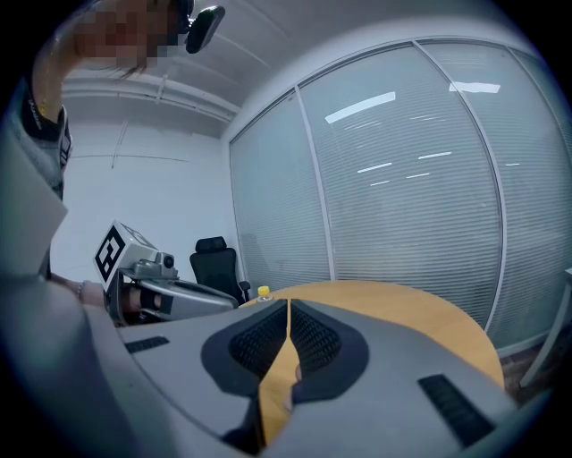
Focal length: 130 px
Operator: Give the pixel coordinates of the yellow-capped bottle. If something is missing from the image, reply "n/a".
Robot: (263,291)
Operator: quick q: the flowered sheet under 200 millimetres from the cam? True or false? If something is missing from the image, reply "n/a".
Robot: n/a
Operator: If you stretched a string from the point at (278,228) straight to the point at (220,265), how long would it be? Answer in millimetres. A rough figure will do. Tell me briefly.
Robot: Around 833 millimetres, point to point.
